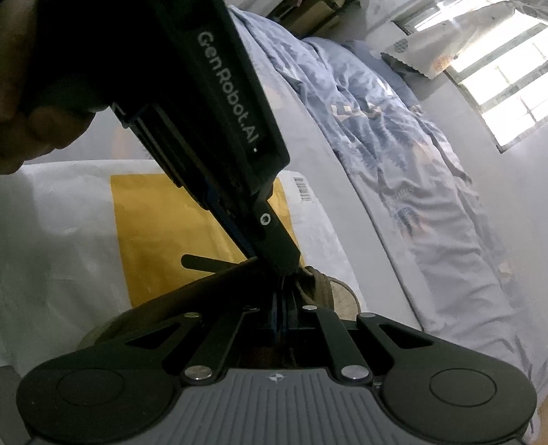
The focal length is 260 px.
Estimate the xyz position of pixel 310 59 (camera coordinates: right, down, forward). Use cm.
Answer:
(12.8, -57.8, 80.7)

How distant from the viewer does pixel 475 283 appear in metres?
0.63

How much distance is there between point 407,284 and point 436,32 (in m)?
1.25

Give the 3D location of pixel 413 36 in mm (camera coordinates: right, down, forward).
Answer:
(703, -957, 968)

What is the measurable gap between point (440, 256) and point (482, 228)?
38.7 cm

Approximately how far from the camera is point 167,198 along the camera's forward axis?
21.2 cm

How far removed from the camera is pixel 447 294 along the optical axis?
2.025ft

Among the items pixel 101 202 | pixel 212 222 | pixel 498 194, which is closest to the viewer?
pixel 101 202

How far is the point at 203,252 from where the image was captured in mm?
224

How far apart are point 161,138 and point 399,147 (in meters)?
0.80

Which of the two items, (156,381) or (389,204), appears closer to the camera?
(156,381)

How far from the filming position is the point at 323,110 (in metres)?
0.64

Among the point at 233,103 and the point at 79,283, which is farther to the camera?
the point at 79,283

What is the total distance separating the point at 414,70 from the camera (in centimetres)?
107.1

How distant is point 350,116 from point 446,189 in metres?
0.39

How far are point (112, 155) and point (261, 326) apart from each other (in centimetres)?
20.3

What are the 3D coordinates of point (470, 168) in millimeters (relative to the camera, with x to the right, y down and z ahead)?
(935, -268, 994)

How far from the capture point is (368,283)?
0.41 m

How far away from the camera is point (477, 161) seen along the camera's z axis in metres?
0.97

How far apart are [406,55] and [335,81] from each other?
53.7 cm

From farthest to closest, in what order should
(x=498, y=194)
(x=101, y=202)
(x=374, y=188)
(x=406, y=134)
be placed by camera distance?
(x=498, y=194) > (x=406, y=134) > (x=374, y=188) > (x=101, y=202)

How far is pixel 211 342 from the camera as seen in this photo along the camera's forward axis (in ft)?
0.22

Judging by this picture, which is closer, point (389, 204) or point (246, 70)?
point (246, 70)
